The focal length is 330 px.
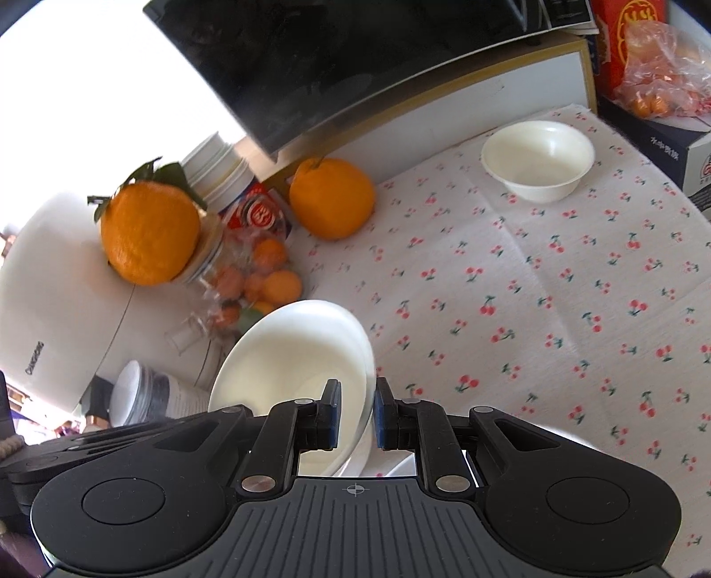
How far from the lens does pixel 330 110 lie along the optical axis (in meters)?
0.306

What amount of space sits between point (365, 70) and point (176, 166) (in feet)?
0.704

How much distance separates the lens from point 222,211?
34.9cm

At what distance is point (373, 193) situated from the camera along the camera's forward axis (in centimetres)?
36.4

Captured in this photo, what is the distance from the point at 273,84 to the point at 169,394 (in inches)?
12.58

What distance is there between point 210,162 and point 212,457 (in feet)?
1.134

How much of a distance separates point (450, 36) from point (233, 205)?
11.95 inches

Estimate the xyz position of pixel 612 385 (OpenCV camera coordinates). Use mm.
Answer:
(176, 54, 175)

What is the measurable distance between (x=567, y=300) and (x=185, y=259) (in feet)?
1.064

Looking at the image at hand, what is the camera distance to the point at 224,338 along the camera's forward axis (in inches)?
15.47

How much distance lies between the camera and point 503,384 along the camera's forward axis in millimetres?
220

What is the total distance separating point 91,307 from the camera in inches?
9.82

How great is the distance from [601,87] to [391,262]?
23.23 inches

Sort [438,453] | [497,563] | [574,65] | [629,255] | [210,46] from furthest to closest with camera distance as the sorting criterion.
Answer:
1. [574,65]
2. [210,46]
3. [629,255]
4. [438,453]
5. [497,563]

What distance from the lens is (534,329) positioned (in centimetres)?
22.7

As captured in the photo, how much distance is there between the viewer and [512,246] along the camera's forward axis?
0.885ft

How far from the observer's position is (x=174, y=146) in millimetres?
378

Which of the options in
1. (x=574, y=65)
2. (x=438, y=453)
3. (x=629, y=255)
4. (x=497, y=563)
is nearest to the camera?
(x=497, y=563)

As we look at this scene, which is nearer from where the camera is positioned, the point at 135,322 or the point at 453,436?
the point at 453,436

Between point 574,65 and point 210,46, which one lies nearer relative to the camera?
point 210,46

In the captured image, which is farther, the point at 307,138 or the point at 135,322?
the point at 307,138

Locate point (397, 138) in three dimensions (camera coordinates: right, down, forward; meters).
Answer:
(0.052, -0.216, 0.384)

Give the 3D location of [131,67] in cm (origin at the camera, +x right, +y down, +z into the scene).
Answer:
(-29.4, -31.2, 27.0)
